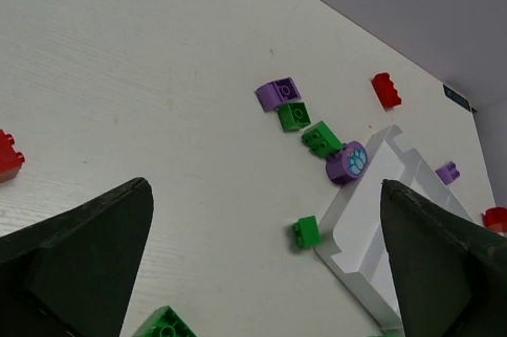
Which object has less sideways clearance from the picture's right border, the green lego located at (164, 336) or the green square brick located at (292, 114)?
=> the green square brick
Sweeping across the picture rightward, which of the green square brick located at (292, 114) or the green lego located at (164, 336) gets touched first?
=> the green lego
